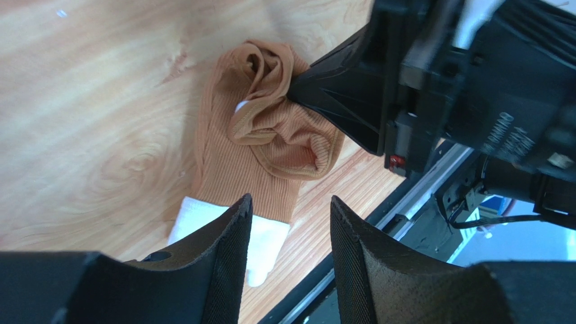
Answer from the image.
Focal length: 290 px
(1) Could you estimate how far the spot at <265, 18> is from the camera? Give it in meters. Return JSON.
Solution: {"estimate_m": 0.204}
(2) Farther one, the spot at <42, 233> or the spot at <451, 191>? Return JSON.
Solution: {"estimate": "spot at <451, 191>"}
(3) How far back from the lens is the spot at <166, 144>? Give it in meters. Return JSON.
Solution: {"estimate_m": 0.185}
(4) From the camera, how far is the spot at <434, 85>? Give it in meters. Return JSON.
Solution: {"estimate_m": 0.098}
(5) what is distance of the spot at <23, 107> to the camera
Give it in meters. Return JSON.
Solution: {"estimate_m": 0.147}
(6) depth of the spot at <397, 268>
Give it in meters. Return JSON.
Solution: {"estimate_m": 0.061}
